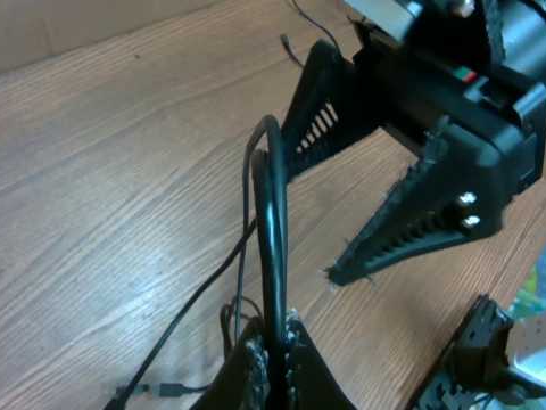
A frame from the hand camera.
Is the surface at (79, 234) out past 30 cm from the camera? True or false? true
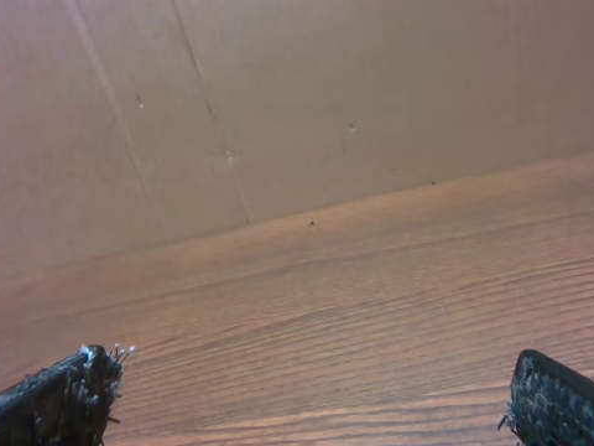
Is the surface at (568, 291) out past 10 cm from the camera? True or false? true
